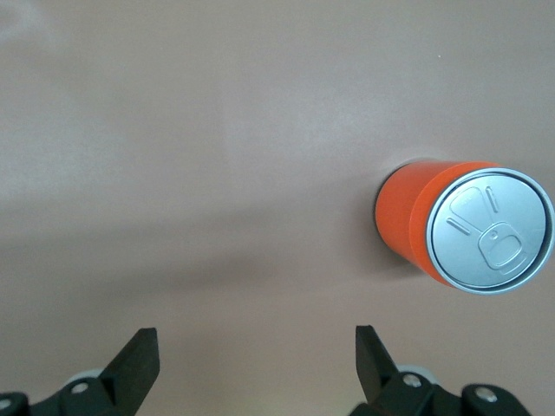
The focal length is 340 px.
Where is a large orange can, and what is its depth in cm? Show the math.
Pixel: (469, 221)
Edge pixels: (463, 289), (466, 161)
Span in the image = sqrt((466 - 463)^2 + (289 - 161)^2) = 128 px
True span: about 16.8 cm
Distance = focal length * true span / span in the image = 340 * 16.8 / 128 = 44.6 cm
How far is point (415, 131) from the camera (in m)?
0.597
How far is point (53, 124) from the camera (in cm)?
60.1
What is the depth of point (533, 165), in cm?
60.4
